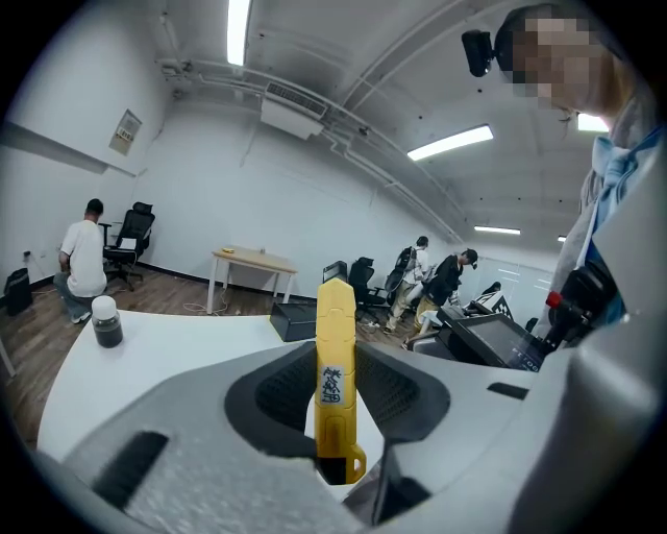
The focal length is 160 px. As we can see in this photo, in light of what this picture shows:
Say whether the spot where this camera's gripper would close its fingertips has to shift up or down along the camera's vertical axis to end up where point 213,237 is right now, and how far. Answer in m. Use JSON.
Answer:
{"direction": "up", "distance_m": 0.506}

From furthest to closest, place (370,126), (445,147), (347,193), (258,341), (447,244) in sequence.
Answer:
(447,244), (347,193), (370,126), (445,147), (258,341)

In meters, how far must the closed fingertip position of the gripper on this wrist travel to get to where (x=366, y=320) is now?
2.96

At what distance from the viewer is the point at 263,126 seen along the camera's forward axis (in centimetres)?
201.1

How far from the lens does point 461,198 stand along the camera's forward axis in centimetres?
362.1

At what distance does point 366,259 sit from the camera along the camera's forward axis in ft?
9.65

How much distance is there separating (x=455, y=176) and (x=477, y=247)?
2520 millimetres

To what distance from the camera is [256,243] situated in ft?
8.02

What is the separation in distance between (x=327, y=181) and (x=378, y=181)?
4.012 feet

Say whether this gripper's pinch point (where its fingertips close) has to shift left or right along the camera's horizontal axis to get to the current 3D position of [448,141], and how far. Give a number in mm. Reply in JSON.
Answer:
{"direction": "right", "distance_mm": 1357}

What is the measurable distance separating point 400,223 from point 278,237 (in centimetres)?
285.9

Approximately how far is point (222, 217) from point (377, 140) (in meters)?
2.95

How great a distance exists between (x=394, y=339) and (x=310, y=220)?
2525mm

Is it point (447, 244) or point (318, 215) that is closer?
point (318, 215)

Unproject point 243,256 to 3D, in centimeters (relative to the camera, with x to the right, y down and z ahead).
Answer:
(-108.5, -11.6, 172.7)

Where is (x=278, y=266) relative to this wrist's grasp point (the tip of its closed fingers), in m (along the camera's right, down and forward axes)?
(-0.662, -0.045, 1.686)

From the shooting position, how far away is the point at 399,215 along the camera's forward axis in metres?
3.60

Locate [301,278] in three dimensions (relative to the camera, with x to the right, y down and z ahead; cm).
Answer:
(-61.4, 24.9, 291.8)

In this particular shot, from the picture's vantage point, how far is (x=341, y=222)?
9.861ft

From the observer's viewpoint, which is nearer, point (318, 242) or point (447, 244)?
point (318, 242)

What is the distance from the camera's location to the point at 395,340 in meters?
2.38

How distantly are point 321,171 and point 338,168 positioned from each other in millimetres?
359

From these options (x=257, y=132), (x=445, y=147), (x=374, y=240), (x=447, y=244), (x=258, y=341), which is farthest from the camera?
(x=447, y=244)

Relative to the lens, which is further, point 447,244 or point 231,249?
point 447,244

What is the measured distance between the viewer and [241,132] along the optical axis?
6.221ft

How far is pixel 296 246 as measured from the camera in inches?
108.01

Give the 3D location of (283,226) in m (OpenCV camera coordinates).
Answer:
(-0.859, -0.666, 2.578)
